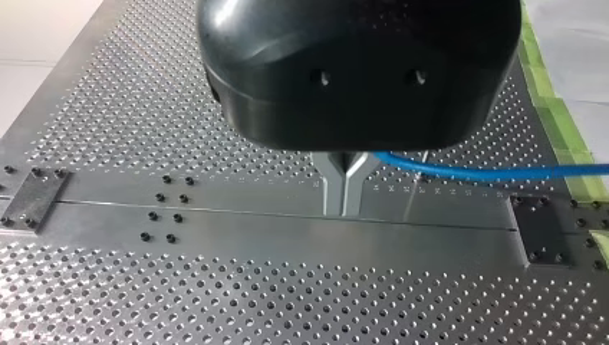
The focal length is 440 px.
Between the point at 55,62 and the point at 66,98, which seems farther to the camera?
the point at 55,62

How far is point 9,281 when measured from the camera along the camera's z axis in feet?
1.57

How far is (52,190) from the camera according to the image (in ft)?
1.84

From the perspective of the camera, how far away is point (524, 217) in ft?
1.78

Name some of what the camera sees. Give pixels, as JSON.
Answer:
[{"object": "cable", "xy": [490, 173]}]

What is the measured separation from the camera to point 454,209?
0.56 m

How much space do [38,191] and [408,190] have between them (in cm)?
47.5

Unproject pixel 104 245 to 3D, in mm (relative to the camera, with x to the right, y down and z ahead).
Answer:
(-240, 69, 512)

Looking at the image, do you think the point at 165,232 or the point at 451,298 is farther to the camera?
the point at 165,232

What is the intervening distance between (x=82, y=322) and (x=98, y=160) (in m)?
0.24

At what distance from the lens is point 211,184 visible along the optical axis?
1.886 ft

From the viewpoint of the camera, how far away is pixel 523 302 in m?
0.47

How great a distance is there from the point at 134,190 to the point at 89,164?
0.08 m

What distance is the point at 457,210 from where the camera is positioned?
1.817 ft

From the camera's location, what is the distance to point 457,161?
609 mm

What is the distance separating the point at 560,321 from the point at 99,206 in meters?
0.55

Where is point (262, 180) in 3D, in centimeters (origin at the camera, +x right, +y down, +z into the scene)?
(-6.3, -0.8, 58.1)

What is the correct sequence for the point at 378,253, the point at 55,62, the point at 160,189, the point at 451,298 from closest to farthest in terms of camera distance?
the point at 451,298 → the point at 378,253 → the point at 160,189 → the point at 55,62
